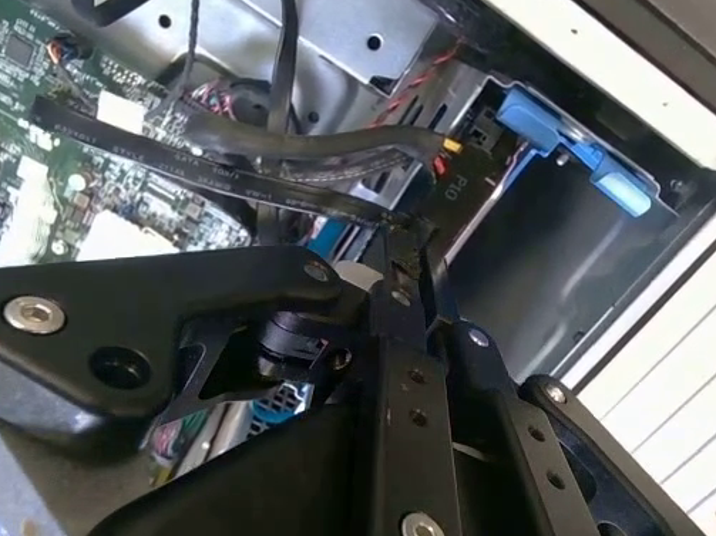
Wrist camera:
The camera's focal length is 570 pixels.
Q: Where along the depth axis is the spot at 476,424, counting from the camera?
A: It's about 9.8 centimeters away.
Q: Estimate the distance between the camera and the spot at 587,381.
A: That's 16.2 centimeters.
Q: Camera-to-spot at 44,505 range?
A: Close to 6.2 centimeters.
Q: Next: depth of the spot at 590,250 minus depth of the spot at 37,511.
A: By about 13.0 centimeters.
Q: Is the spot at 635,188 or the spot at 598,485 the nearer one?
A: The spot at 598,485 is closest.
Q: Roughly how far is the spot at 476,424 from the spot at 587,381 in the actual scene?
A: Around 7.9 centimeters, point to point.
Q: What's the distance between the spot at 37,511 and the spot at 598,485?
A: Close to 8.7 centimeters.
